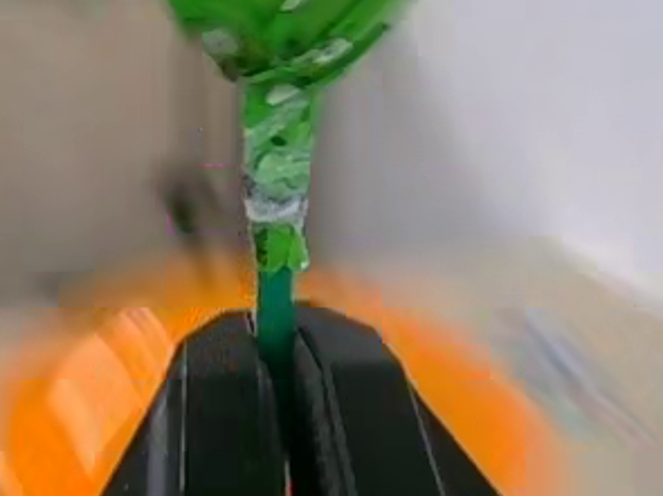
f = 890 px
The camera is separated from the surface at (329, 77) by 9.5cm.
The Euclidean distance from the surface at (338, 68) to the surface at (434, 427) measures 3.9cm.
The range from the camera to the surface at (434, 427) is 7.6cm.
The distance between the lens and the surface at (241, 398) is 7.4cm.
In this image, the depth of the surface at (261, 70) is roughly 9.3cm.
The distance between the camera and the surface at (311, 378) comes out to 8.0cm.
